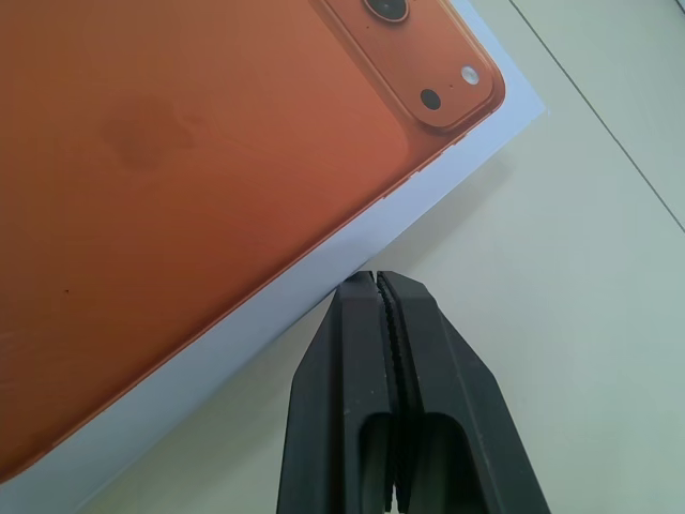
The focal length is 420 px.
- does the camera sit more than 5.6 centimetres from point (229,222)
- Yes
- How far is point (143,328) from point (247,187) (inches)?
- The distance is about 1.5 inches.
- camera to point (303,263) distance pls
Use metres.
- Approximately 0.093 metres.
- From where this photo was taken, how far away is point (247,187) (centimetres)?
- 9.7 centimetres from the camera.
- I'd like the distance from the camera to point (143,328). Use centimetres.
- 8.5 centimetres.
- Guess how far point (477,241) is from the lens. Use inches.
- The depth is 6.0 inches.
